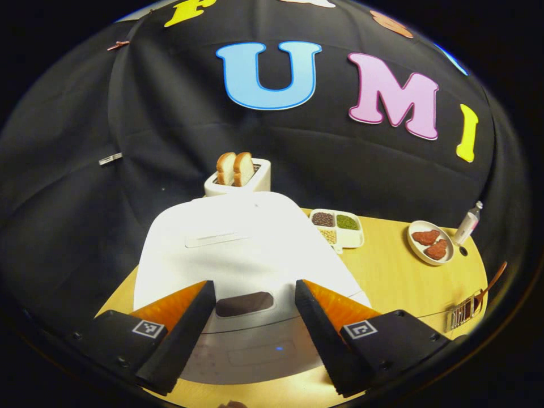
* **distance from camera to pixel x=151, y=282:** 0.143 meters.
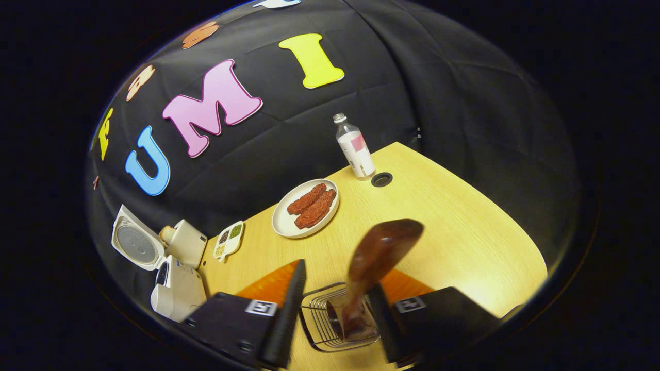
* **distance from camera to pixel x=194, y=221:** 0.570 meters.
